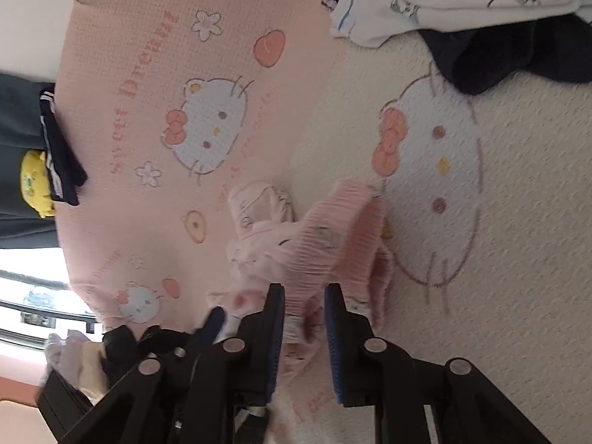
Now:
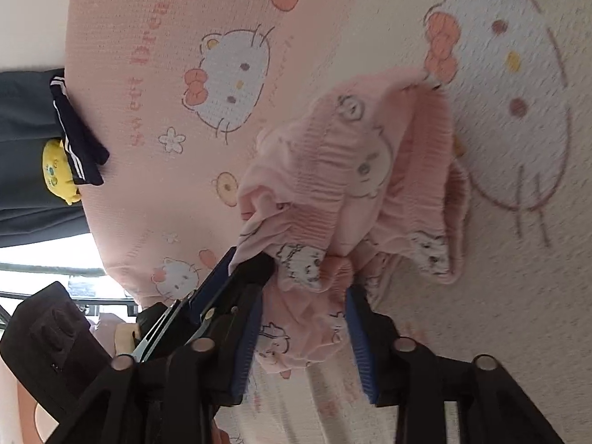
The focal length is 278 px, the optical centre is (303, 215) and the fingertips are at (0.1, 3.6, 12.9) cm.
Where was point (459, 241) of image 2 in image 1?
[381, 305]
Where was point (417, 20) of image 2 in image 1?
[375, 111]
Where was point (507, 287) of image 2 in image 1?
[415, 341]
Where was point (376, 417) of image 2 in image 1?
[320, 436]
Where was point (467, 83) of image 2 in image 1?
[403, 178]
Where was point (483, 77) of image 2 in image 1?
[417, 176]
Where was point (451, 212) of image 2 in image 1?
[376, 283]
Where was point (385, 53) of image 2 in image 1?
[344, 135]
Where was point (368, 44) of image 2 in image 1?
[332, 122]
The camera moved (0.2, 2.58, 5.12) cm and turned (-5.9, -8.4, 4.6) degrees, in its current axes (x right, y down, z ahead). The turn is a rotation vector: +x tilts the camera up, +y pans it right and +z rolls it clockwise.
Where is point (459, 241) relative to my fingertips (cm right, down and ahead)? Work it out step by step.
Same point in image 1: (381, 305)
Lens distortion: too large to triangulate
Depth ≈ 14.1 cm
Right of the camera ≈ 8.9 cm
Down from the camera ≈ 1.5 cm
Offset = (right, down, depth) - fingertips = (8.9, 1.5, 14.1) - (0.1, 3.6, 12.9) = (8.8, -2.1, 1.2) cm
Is that point where the fingertips would close? no
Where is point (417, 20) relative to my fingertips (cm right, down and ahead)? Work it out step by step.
Same point in image 1: (375, 111)
Lens distortion: too large to triangulate
Depth ≈ 16.2 cm
Right of the camera ≈ 8.8 cm
Down from the camera ≈ -15.0 cm
Offset = (right, down, depth) - fingertips = (8.8, -15.0, 16.2) - (0.1, 3.6, 12.9) = (8.7, -18.6, 3.3) cm
Is that point where the fingertips would close? no
